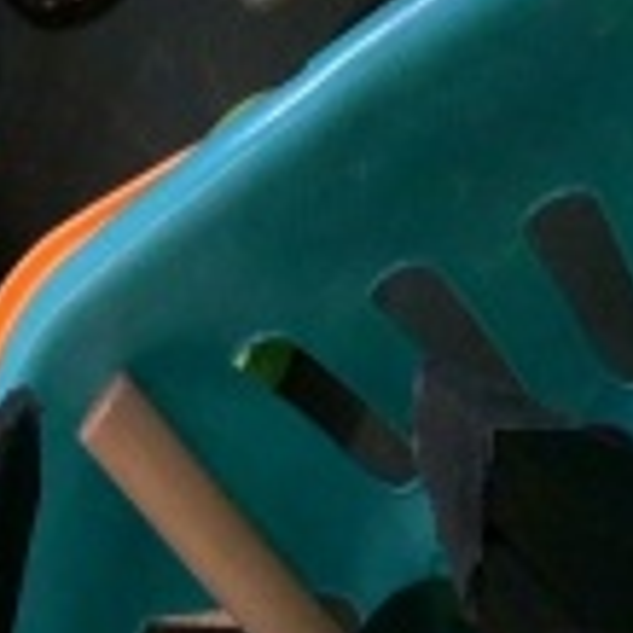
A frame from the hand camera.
The spot at pixel (130,101) is how far from the camera? Seen from the camera, the spot at pixel (130,101) lies at a depth of 0.341 m.
The spot at pixel (455,432) is how far from the camera? Seen from the camera, the spot at pixel (455,432) lies at a depth of 0.132 m.
The spot at pixel (618,548) is how far from the camera? Seen from the camera, the spot at pixel (618,548) lies at a depth of 0.095 m.
The spot at pixel (316,537) is how far from the camera? Seen from the camera, the spot at pixel (316,537) lies at a depth of 0.233 m.
